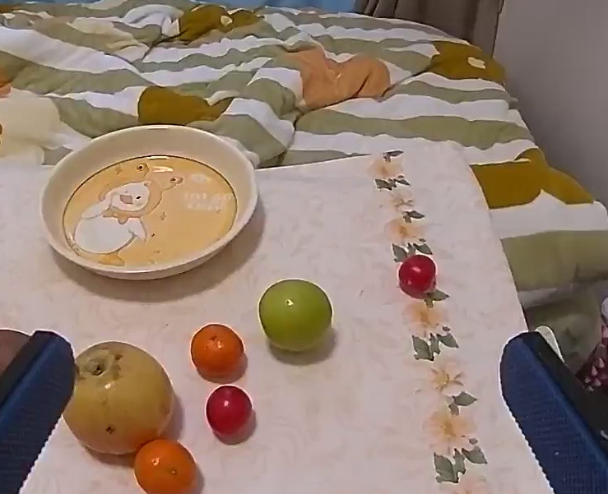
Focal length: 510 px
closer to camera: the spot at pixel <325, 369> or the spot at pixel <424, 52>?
spot at pixel <325, 369>
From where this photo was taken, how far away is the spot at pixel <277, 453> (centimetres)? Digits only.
31.2
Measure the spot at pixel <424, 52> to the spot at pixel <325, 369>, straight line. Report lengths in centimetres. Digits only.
99.0
